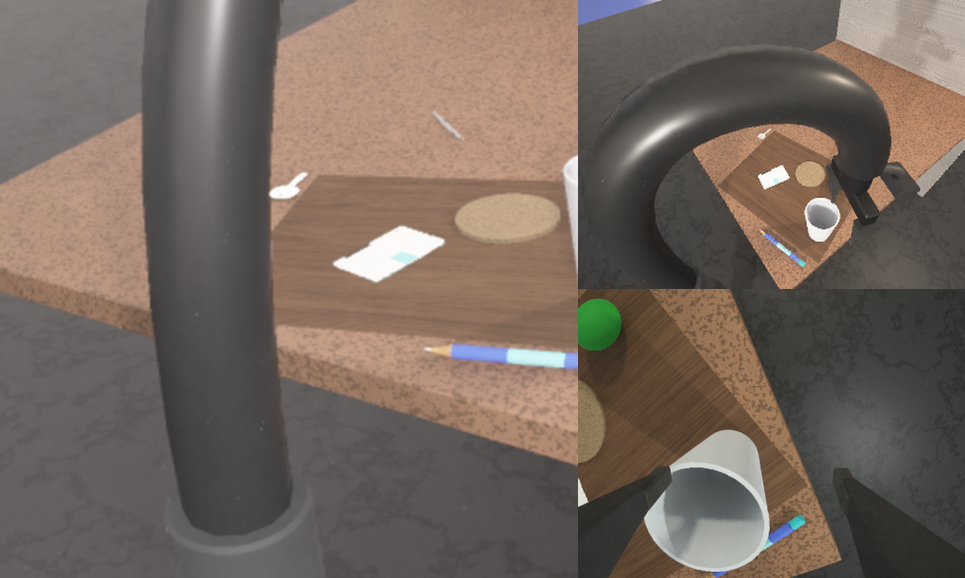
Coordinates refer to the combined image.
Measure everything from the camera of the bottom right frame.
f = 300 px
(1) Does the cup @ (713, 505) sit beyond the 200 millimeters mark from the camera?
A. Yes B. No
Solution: A
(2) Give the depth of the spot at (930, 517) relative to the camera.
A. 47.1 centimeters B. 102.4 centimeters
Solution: B
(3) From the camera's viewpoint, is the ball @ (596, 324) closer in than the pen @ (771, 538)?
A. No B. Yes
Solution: B
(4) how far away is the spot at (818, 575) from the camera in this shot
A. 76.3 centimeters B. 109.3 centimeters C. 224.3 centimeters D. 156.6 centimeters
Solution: B
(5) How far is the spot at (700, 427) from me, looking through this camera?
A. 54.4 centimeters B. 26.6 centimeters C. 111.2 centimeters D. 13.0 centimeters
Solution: B
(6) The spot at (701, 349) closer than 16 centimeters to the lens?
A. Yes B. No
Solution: B
